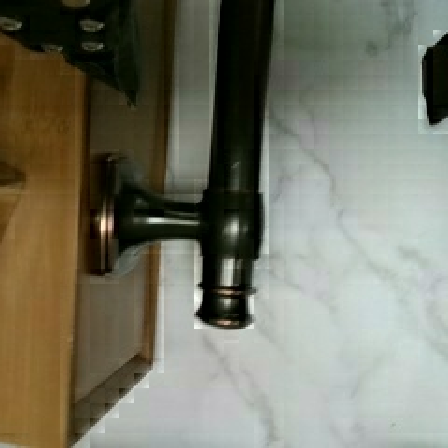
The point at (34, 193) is 12.7 cm above the counter.
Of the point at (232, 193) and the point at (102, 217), the point at (102, 217) is higher.
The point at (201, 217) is 8.3 cm above the counter.
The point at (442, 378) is 0.0 cm above the counter.
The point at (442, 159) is 0.0 cm above the counter.
